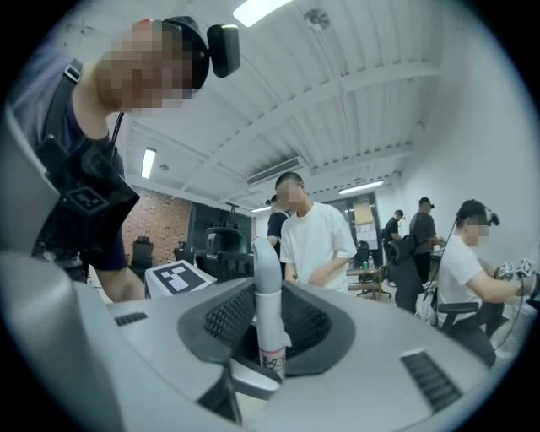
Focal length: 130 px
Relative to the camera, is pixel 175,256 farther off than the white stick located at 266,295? Yes.
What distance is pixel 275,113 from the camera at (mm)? Roughly 1501 millimetres.
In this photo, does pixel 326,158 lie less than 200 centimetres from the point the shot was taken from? No.
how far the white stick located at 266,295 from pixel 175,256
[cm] Roughly 298.2 centimetres.
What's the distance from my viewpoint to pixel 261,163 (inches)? Roughly 110.0 inches.
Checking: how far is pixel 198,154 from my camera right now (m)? Roughly 2.330 metres.
